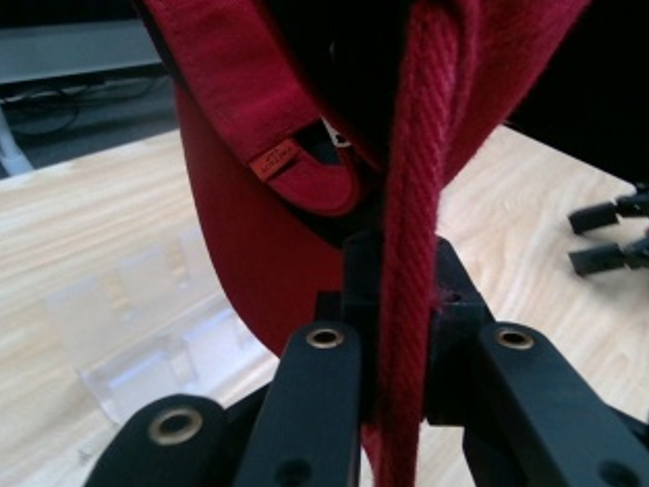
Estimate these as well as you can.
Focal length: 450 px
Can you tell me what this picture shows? A black robot gripper is holding a red cap above a light wood-grain surface, with a clear plastic object off to the left.
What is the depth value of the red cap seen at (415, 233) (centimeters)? 7.1
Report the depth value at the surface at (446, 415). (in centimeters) 8.5
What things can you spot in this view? A red cap, black gripper parts, a clear plastic object, a wood-grain surface and some cables.
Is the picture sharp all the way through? No, it is a bit soft and grainy, especially in the background.
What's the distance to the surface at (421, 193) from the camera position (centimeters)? 6.9
